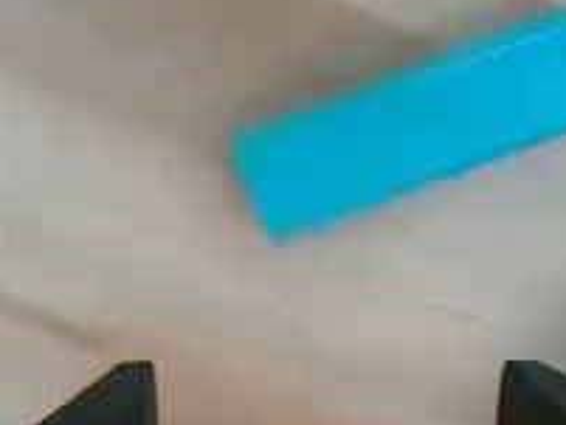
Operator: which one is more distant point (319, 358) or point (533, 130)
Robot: point (319, 358)
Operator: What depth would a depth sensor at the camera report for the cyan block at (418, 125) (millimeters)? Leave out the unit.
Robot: 192
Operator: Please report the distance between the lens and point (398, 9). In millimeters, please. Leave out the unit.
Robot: 197
